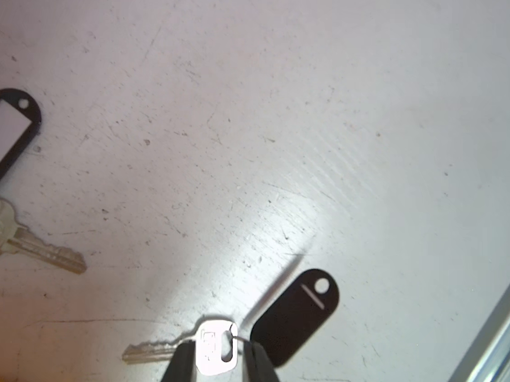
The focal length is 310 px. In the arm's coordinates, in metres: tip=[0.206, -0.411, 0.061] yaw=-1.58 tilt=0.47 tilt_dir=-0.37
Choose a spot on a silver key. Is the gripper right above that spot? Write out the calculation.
Silver key: pixel (216, 346)
Where the gripper would land: (199, 301)
Offset right in the picture ≈ 0.008 m
Offset up in the picture ≈ -0.022 m
Picture right, in the arm's axes = (cos(yaw), sin(yaw)) = (cos(-1.58), sin(-1.58)) = (-0.009, -1.000)
Picture up, in the arm's axes = (-sin(yaw), cos(yaw)) = (1.000, -0.009)
Move = offset right × picture right + offset up × picture up = 0.008 × (-0.009, -1.000) + (-0.022) × (1.000, -0.009) = (-0.022, -0.008) m
Target = tip + move = (0.206, -0.411) + (-0.022, -0.008) = (0.184, -0.419) m
Length of the move = √((-0.022)² + (-0.008)²) = 0.023 m
Lined up (within 0.02 m)? 0.023 ≥ 0.02, so no
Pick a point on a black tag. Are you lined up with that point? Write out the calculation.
Black tag: pixel (296, 315)
Where the gripper would land: (199, 301)
Offset right in the picture ≈ 0.049 m
Offset up in the picture ≈ -0.011 m
Picture right, in the arm's axes = (cos(yaw), sin(yaw)) = (cos(-1.58), sin(-1.58)) = (-0.009, -1.000)
Picture up, in the arm's axes = (-sin(yaw), cos(yaw)) = (1.000, -0.009)
Move = offset right × picture right + offset up × picture up = 0.049 × (-0.009, -1.000) + (-0.011) × (1.000, -0.009) = (-0.011, -0.049) m
Target = tip + move = (0.206, -0.411) + (-0.011, -0.049) = (0.195, -0.460) m
Length of the move = √((-0.011)² + (-0.049)²) = 0.050 m
Lined up (within 0.02 m)? 0.050 ≥ 0.02, so no
